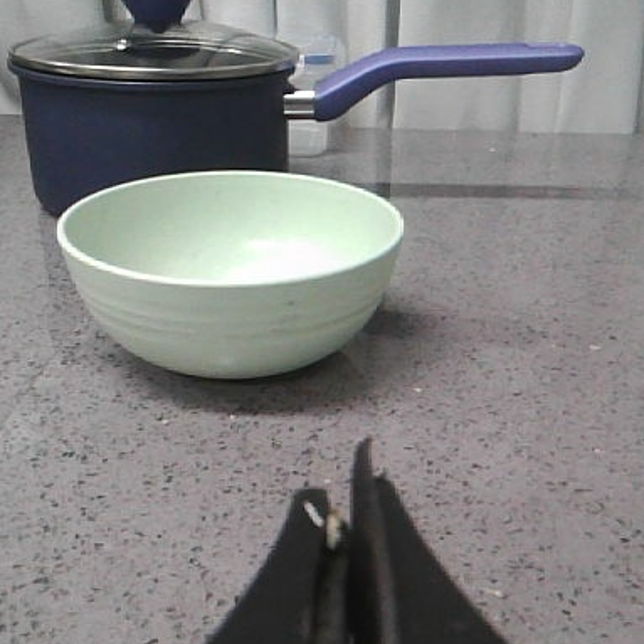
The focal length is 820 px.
Q1. Move the end effector until it points at the saucepan at pixel (155,93) — how far in each direction, sideways and vertical (millimetres)? Reply in plain English.
A1. The planar move that aligns the end effector with the saucepan at pixel (155,93) is 95 mm to the left and 31 mm up.

Q2. distance from camera to the saucepan at pixel (155,93) (millimetres)? Reply in plain English.
A2. Measured from the camera, the saucepan at pixel (155,93) is 440 mm away.

